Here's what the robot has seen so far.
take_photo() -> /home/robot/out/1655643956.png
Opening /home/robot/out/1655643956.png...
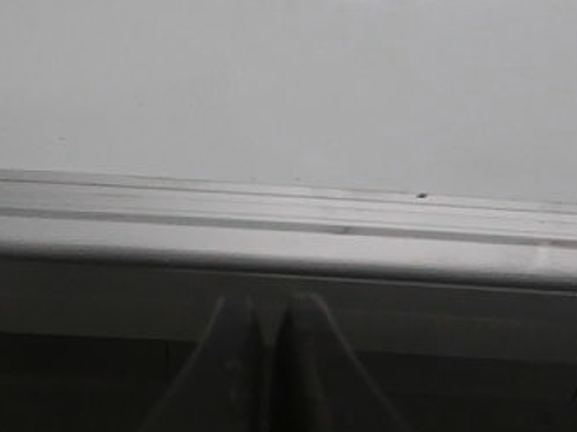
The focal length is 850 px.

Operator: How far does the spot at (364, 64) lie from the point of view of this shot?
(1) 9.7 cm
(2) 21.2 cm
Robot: 2
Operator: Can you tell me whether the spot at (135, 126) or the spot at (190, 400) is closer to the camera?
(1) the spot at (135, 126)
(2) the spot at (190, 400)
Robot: 2
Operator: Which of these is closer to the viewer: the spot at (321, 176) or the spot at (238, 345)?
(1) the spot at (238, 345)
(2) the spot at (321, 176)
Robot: 1
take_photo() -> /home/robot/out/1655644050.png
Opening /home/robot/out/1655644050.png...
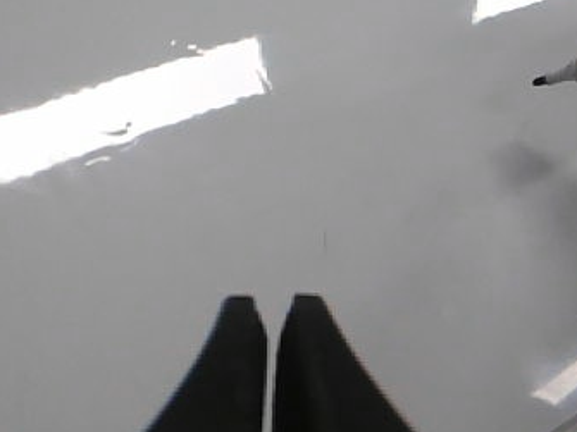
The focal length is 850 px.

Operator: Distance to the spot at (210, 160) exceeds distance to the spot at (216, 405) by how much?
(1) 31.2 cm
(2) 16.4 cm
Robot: 1
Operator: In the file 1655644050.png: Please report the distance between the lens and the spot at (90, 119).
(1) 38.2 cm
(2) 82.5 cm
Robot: 1
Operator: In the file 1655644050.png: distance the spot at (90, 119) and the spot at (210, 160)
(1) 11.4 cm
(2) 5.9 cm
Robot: 2
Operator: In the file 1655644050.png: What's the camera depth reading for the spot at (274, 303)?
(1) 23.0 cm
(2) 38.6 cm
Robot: 2
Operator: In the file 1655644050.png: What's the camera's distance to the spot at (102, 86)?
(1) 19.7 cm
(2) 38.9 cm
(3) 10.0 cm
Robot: 2
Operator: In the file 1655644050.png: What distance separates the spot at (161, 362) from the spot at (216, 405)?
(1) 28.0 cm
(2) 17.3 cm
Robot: 1
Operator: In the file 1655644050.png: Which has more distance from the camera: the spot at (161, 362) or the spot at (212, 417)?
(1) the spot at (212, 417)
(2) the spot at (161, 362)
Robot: 2
